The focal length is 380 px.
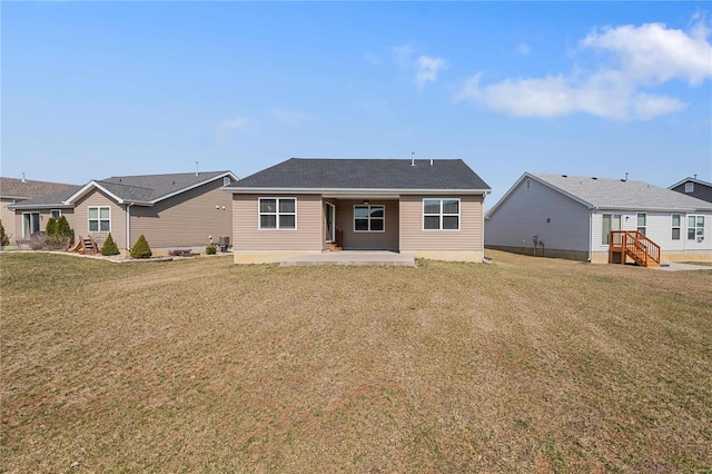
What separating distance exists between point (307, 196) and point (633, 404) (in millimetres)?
13080

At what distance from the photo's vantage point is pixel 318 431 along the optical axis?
434 centimetres

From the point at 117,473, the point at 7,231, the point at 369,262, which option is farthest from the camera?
the point at 7,231

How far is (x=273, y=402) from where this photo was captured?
195 inches

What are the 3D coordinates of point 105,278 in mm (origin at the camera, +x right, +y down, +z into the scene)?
(-8917, 1483, 13656)

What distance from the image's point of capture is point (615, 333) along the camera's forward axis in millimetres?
7371

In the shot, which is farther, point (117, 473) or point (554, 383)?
point (554, 383)

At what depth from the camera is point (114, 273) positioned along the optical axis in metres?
15.1

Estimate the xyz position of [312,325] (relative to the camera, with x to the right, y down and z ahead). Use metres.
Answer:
(-0.86, 1.74, 7.55)

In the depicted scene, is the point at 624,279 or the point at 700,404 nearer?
the point at 700,404

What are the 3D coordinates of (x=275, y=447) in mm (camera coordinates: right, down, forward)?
(-859, 2246, 4094)

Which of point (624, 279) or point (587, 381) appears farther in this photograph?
point (624, 279)

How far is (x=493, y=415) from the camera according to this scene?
457cm

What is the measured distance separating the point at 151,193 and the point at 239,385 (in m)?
22.0

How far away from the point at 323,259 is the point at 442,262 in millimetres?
4878

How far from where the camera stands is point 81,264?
54.7ft

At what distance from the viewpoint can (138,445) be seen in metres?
4.24

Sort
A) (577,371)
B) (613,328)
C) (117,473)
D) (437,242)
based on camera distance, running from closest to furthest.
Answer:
(117,473) → (577,371) → (613,328) → (437,242)

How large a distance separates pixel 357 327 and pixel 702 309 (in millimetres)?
8487

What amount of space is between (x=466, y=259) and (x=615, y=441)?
478 inches

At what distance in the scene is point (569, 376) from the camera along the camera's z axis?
18.2ft

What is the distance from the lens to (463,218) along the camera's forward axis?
1598cm

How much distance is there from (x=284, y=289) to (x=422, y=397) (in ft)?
19.4
